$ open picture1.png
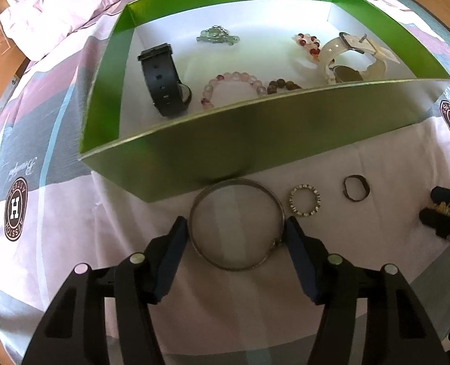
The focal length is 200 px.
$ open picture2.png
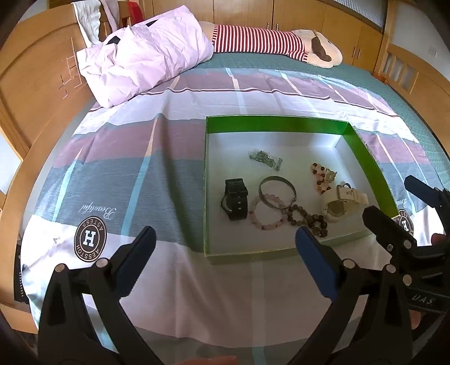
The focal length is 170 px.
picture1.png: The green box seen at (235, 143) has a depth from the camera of 9.1 centimeters.
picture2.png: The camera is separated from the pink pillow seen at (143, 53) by 39.9 centimeters.
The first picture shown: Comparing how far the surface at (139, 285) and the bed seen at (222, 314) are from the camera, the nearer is the surface at (139, 285).
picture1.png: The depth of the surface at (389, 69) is 14.4 centimeters.
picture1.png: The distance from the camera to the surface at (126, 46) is 13.9 centimeters.
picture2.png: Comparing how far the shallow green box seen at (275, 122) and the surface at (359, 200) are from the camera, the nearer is the surface at (359, 200).
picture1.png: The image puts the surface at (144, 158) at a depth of 8.2 centimeters.
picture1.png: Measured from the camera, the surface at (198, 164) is 10.1 centimeters away.
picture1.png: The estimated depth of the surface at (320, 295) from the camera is 6.3 centimeters.
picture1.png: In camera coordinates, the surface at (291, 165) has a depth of 13.4 centimeters.
